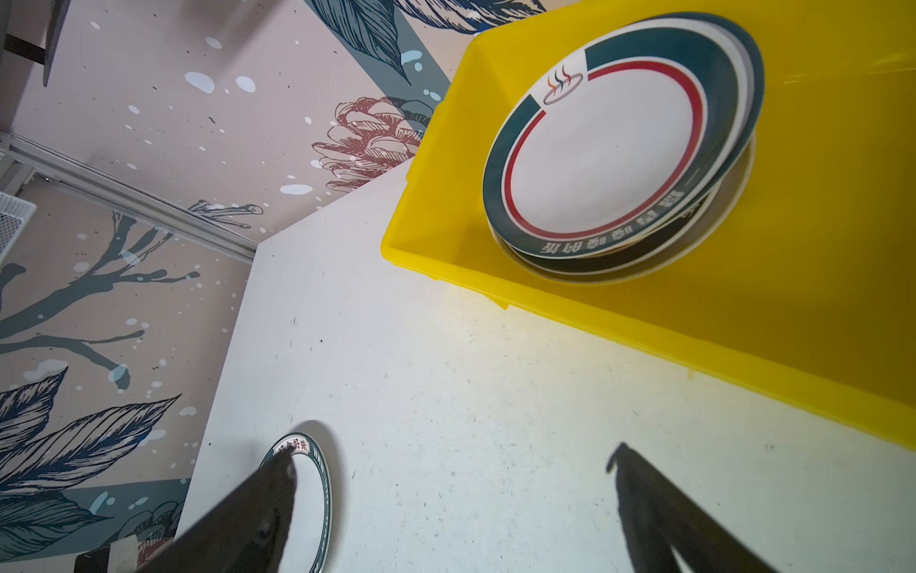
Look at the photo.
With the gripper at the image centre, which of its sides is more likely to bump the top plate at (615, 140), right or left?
right
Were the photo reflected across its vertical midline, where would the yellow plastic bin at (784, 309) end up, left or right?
left
